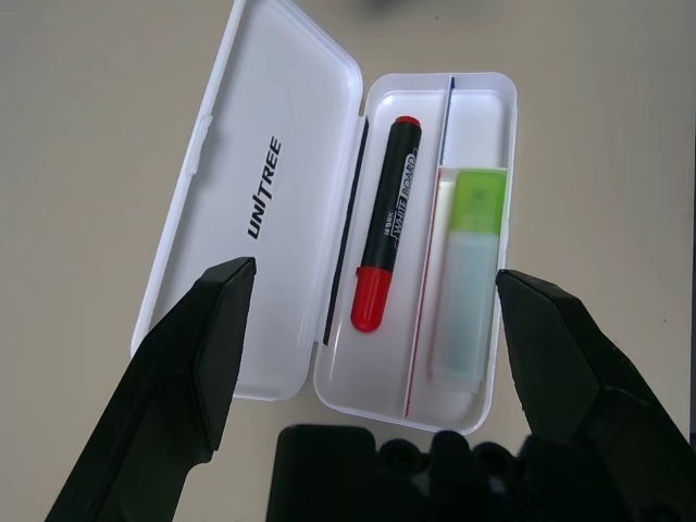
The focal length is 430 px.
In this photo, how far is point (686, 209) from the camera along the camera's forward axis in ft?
0.680

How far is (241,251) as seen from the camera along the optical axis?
204 mm

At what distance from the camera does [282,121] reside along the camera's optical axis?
225 millimetres

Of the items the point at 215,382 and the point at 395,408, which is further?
the point at 395,408

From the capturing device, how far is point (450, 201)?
0.778ft

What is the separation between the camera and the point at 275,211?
22.0cm

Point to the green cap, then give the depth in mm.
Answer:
(480, 201), 226 mm

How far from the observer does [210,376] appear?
0.086 m

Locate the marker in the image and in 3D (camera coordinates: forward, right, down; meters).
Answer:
(385,237), at (0.230, 0.020, -0.014)

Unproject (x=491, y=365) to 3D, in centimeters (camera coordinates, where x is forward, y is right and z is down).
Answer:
(20.7, 6.9, 5.0)

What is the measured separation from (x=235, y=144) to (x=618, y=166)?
0.196m

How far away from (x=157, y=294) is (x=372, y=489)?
0.142 meters

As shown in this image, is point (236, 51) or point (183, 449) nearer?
point (183, 449)

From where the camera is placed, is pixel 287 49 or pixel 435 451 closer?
pixel 435 451

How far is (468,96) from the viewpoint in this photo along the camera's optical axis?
0.255 metres

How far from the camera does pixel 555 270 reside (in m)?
0.215

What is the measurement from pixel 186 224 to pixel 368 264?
9.3 centimetres

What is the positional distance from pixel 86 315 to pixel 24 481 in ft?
0.330

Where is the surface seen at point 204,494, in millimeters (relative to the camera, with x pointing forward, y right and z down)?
(226, -76, 123)
